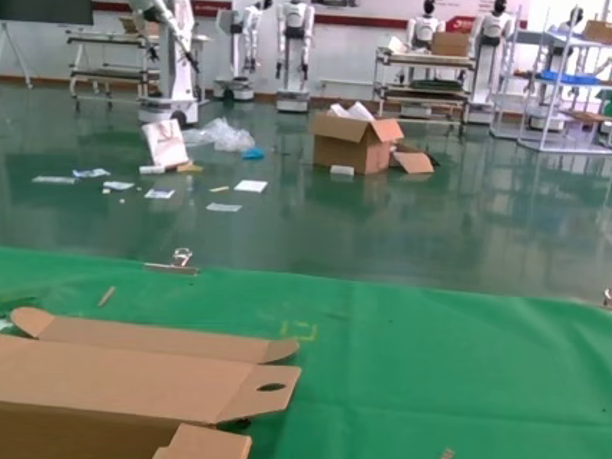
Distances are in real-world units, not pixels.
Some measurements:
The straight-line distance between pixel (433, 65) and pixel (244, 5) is 199cm.
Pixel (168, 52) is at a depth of 495cm.
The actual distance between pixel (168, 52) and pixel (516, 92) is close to 335cm.
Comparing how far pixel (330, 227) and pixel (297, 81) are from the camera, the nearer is pixel (330, 227).
